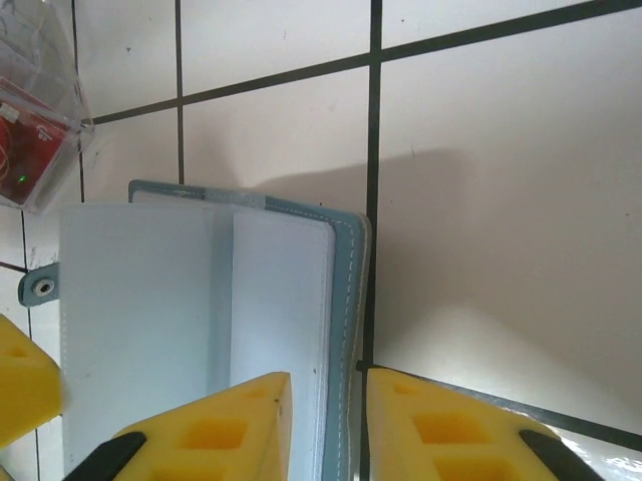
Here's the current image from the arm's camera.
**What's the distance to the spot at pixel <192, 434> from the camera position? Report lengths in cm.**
The spot at pixel <192, 434> appears at a camera distance of 7 cm.

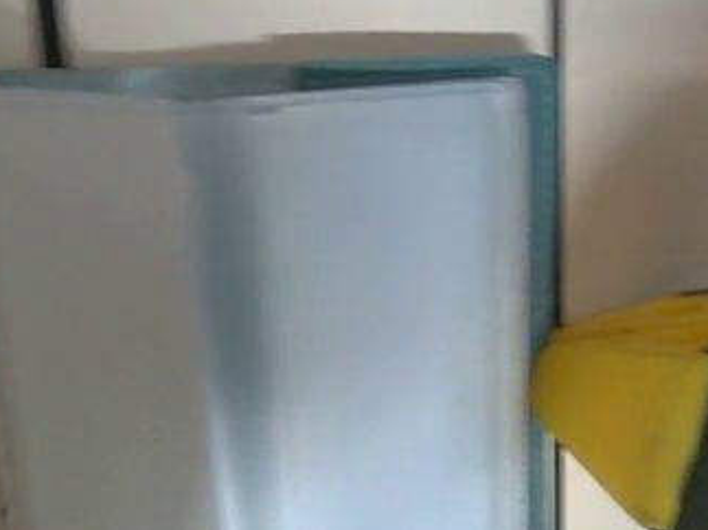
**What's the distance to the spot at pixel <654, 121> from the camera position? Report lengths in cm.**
The spot at pixel <654, 121> appears at a camera distance of 20 cm.

